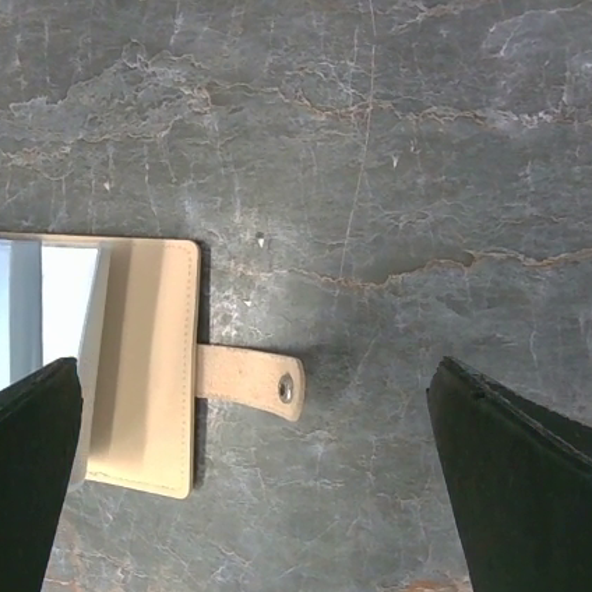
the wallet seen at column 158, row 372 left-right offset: left by 1.6 inches
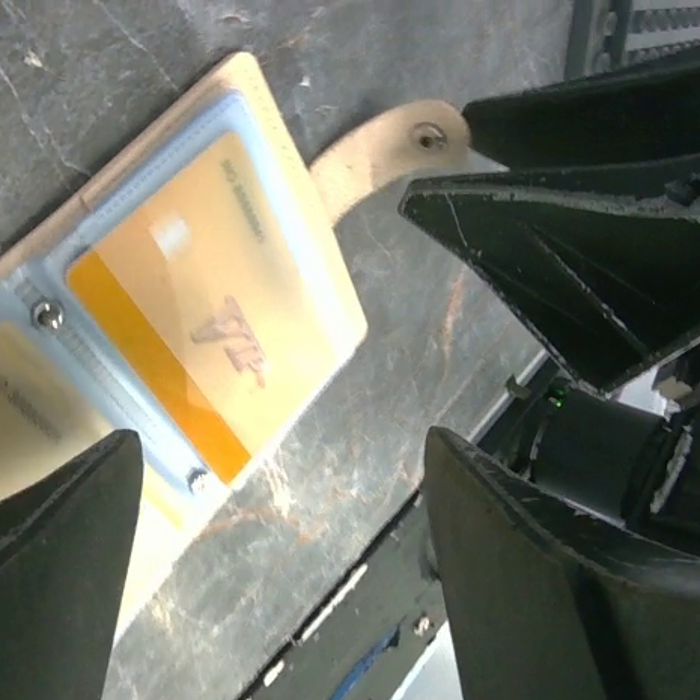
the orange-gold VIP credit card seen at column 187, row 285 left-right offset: left by 0.9 inches
